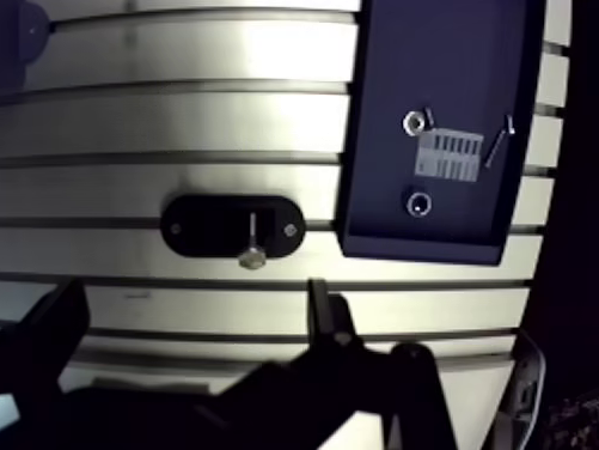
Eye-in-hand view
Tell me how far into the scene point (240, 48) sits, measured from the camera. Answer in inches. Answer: 11 inches
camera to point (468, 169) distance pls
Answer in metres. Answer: 0.32 metres
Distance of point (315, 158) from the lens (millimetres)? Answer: 327 millimetres
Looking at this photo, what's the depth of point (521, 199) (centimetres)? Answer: 34 centimetres
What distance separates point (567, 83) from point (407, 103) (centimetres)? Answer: 14 centimetres
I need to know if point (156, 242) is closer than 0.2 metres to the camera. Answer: No
